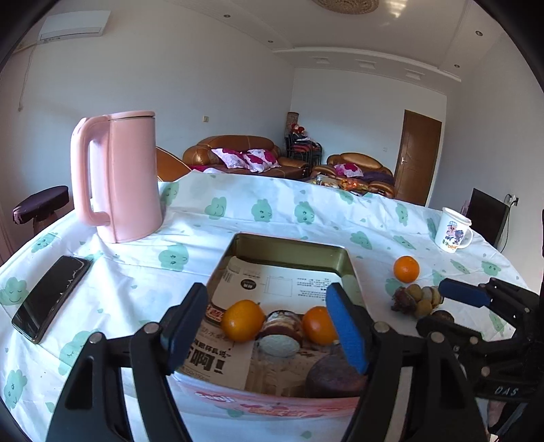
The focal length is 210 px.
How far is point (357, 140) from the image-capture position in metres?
3.804

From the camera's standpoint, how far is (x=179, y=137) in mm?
2346

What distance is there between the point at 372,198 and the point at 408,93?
454.0 cm

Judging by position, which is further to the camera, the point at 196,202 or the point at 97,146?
the point at 196,202

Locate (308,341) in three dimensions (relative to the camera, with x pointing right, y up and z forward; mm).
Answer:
(41, -106, 179)

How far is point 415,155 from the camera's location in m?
3.256

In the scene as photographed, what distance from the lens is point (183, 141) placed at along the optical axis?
2427mm

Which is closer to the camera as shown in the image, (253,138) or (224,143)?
(224,143)

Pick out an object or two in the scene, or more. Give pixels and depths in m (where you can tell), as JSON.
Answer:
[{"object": "pink tin box", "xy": [292, 247], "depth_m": 0.274}, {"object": "black phone", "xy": [51, 299]}, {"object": "pink kettle", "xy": [119, 177], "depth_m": 0.257}, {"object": "dark round fruit", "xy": [335, 376], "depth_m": 0.107}, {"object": "printed white mug", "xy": [454, 235]}]

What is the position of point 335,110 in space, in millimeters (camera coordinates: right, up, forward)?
(1521, 2670, 3799)

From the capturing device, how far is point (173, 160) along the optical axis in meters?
1.192

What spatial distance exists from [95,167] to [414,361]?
0.402 meters

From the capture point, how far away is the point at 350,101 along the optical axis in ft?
11.676

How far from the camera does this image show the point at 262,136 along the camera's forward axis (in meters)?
3.777

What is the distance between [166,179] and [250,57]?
3234 mm

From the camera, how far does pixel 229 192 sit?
441 mm

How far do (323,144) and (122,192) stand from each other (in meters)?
4.641

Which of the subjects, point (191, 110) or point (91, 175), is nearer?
point (91, 175)
